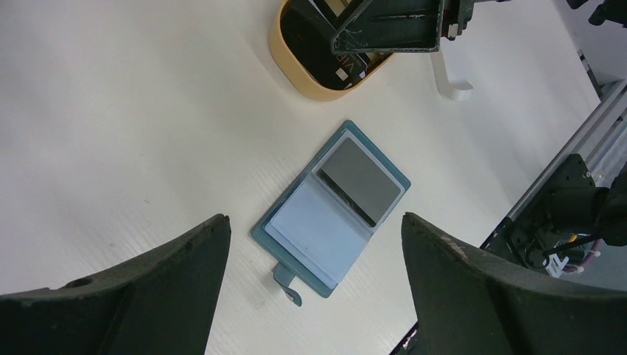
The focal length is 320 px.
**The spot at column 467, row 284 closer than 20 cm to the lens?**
Yes

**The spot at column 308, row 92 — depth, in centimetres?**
30.9 cm

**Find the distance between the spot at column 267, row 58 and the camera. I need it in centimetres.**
31.5 cm

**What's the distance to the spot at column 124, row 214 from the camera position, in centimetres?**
26.2 cm

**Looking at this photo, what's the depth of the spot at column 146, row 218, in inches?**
10.5 in

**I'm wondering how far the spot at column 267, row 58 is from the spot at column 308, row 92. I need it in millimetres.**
54 mm

